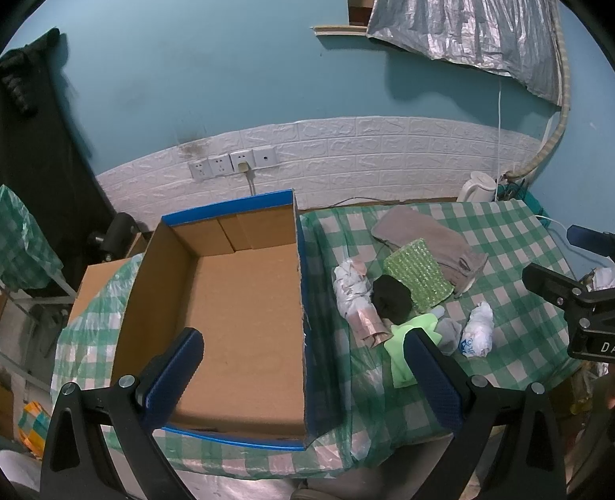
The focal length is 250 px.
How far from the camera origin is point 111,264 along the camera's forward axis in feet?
1.41

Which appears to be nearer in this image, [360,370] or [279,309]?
[360,370]

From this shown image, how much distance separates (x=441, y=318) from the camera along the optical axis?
0.32 metres

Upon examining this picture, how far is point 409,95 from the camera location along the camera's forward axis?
0.65m

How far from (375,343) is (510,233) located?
1.400 ft

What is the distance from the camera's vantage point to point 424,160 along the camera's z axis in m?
0.85

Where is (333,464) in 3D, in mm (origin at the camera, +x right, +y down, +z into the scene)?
(32, 239, 194)

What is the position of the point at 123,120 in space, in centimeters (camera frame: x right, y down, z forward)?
(-66.7, -48.4, 60.6)

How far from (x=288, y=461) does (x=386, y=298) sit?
239 mm

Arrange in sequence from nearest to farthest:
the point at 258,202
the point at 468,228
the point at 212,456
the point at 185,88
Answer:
the point at 212,456
the point at 258,202
the point at 468,228
the point at 185,88

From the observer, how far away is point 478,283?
0.35 m

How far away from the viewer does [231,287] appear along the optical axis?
37.7 centimetres

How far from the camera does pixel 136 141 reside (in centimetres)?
68.7

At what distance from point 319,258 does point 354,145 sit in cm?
58.5

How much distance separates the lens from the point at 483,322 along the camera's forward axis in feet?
0.85

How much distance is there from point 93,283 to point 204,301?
0.33 meters

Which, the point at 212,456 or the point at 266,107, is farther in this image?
the point at 266,107

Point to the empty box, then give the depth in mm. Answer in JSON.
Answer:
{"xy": [240, 309], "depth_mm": 351}
